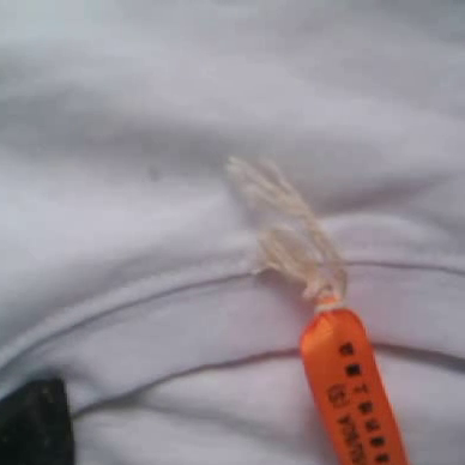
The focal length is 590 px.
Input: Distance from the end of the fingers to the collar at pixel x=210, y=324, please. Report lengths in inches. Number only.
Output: 1.0
